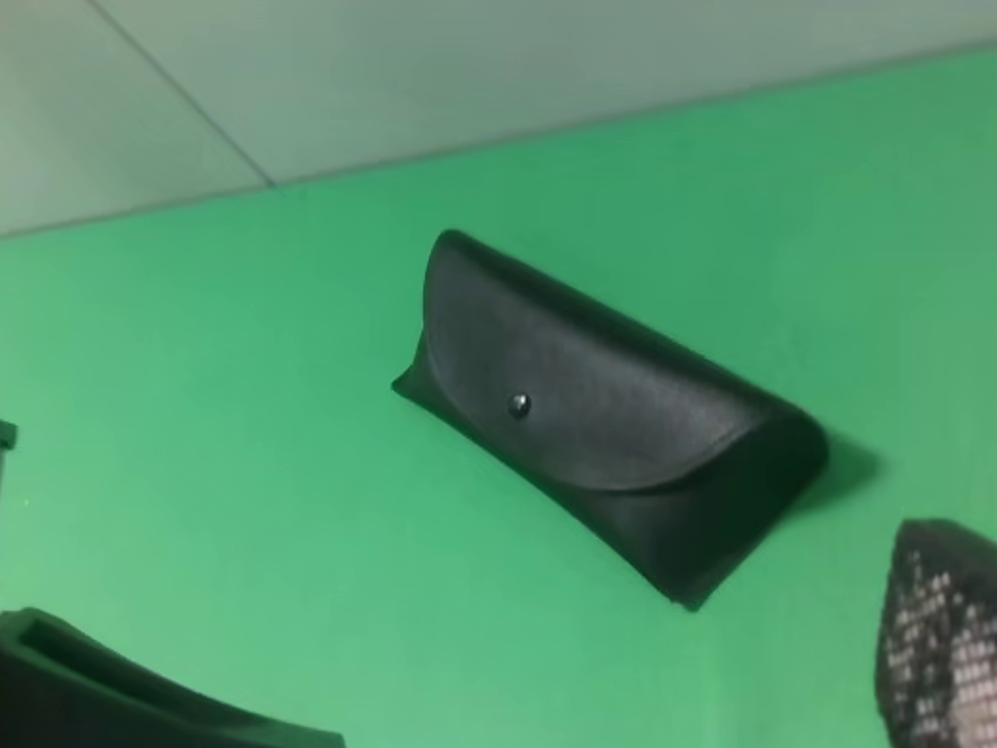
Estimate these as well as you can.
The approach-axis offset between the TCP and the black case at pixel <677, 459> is 224 mm.
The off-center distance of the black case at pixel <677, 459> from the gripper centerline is 92 mm right.
